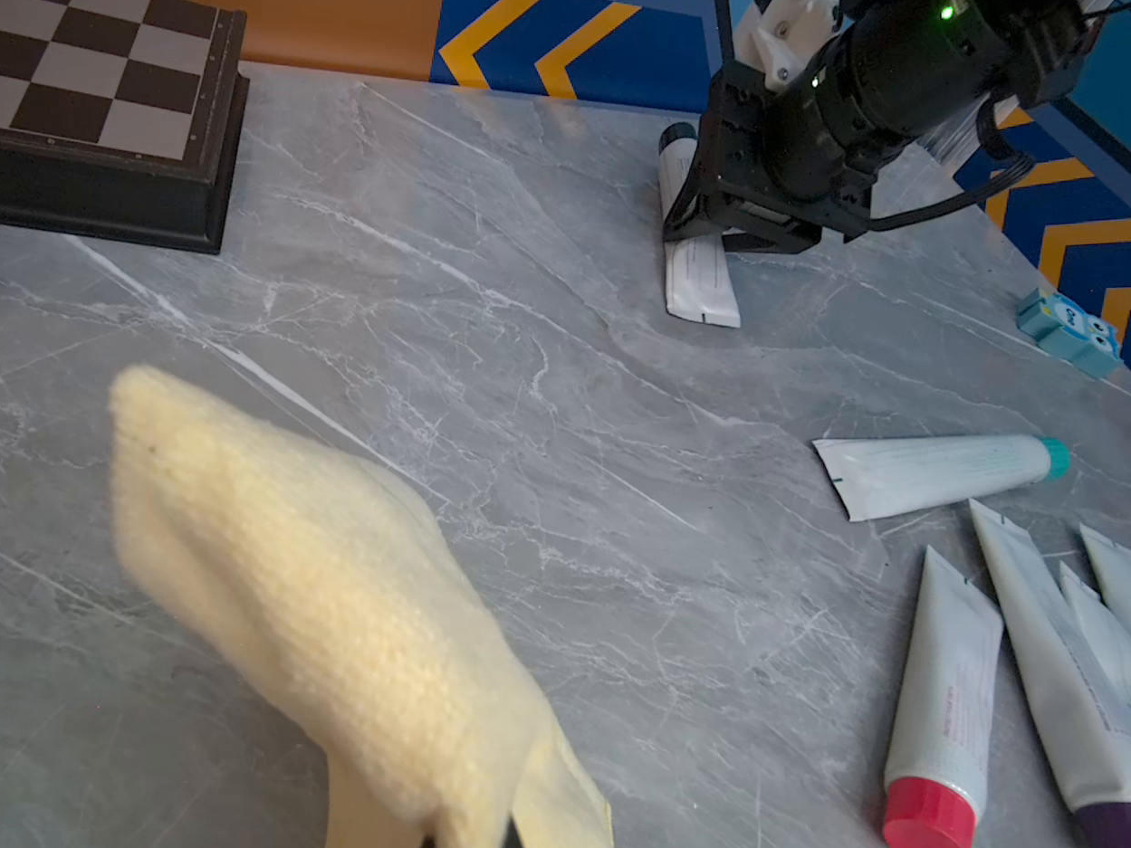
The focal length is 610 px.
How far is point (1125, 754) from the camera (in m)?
0.26
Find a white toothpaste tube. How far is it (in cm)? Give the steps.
Position in the image: (895, 476)
Edges: (941, 437), (942, 504)
Apparent span = √((942 - 941)² + (504 - 437)²) = 67 px
Real span ≈ 3.7 cm
Depth = focal length × real span / apparent span = 610 × 3.7 / 67 = 33.7 cm
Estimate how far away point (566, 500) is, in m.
0.29
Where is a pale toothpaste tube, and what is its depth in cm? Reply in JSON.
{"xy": [1087, 728], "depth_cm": 27.3}
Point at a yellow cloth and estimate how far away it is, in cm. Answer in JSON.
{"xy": [394, 646], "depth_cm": 8.5}
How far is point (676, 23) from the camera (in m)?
0.51
